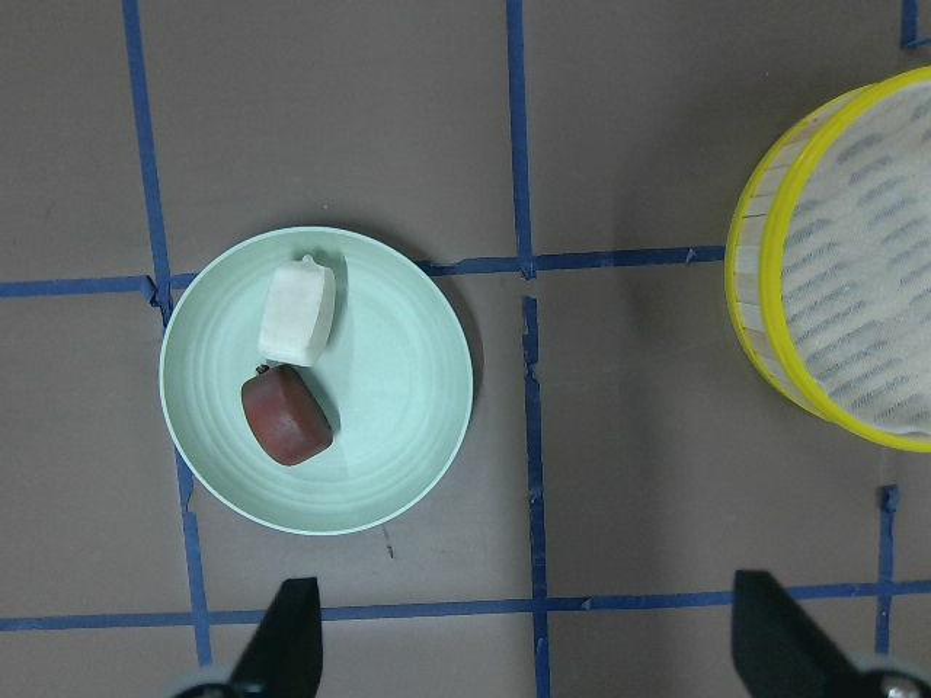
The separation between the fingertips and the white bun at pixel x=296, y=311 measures 29.1 cm.
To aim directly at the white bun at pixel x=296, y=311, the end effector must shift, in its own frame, up.
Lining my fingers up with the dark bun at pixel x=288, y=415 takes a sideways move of 12.7 cm left.
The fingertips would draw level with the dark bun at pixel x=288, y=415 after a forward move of 25.8 cm.
